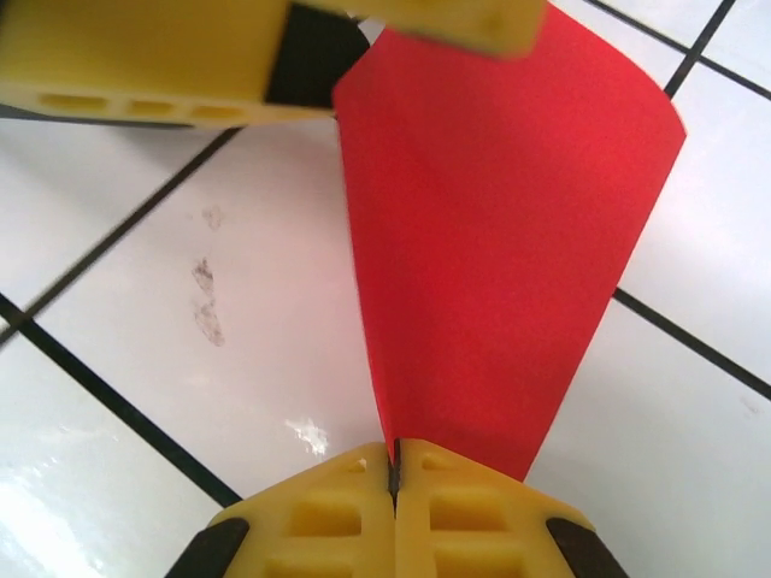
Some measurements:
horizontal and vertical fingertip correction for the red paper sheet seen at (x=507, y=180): 3.3 cm to the right and 4.1 cm up.
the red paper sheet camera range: 13.6 cm.
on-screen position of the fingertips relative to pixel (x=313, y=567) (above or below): Above.
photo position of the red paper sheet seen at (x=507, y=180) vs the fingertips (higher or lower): Higher.
